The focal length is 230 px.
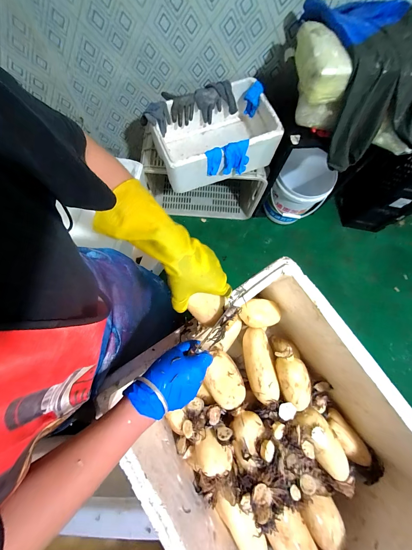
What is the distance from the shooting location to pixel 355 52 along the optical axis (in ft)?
2.14

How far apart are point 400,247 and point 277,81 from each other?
3.594 feet

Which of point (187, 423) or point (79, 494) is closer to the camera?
point (79, 494)

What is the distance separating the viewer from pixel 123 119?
1.04 meters

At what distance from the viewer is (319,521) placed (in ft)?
1.43

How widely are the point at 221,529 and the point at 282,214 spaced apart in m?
1.19

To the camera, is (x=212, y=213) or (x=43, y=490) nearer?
(x=43, y=490)

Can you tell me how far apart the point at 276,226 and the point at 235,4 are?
90.7 centimetres

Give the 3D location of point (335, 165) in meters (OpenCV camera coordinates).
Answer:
(0.494, -0.417, 0.864)

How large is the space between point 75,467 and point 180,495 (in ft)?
0.86

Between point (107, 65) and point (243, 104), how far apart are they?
53.9 cm

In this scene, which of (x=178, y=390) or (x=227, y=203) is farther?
(x=227, y=203)

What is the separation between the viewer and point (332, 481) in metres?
0.49

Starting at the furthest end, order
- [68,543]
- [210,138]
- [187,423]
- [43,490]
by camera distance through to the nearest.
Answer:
[210,138]
[68,543]
[187,423]
[43,490]

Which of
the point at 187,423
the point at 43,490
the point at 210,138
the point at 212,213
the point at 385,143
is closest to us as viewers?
the point at 43,490

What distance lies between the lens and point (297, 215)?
118.6cm

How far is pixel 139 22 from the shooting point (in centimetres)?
73.3

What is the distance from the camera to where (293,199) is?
1090 mm

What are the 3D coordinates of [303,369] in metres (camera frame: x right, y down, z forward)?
(0.213, 0.207, 0.498)

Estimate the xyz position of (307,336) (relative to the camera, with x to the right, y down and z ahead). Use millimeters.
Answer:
(229, 139, 512)

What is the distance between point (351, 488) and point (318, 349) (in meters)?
0.29

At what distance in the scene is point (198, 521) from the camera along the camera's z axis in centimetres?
40.7

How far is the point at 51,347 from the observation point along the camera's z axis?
18.3cm
